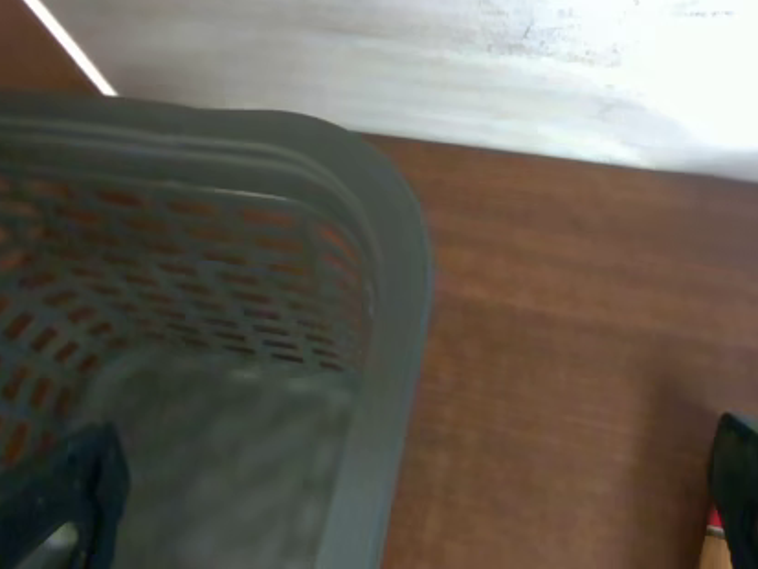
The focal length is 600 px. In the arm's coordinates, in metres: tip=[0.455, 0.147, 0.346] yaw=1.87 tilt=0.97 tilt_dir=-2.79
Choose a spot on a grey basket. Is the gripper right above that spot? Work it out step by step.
Grey basket: at (76, 235)
Spot straight below the gripper: (461, 544)
Gap right in the picture ≈ -0.194 m
Gap up in the picture ≈ 0.136 m
Picture right, in the arm's axes = (cos(yaw), sin(yaw)) = (cos(1.87), sin(1.87)) = (-0.295, 0.956)
Picture up, in the arm's axes = (-sin(yaw), cos(yaw)) = (-0.956, -0.295)
Move = gap right · picture right + gap up · picture up = -0.194 · (-0.295, 0.956) + 0.136 · (-0.956, -0.295) = (-0.073, -0.226) m
Target = tip + move = (0.455, 0.147) + (-0.073, -0.226) = (0.382, -0.079) m
Length of the move = √((-0.073)² + (-0.226)²) = 0.237 m
Lined up (within 0.02 m)? 0.237 ≥ 0.02, so no
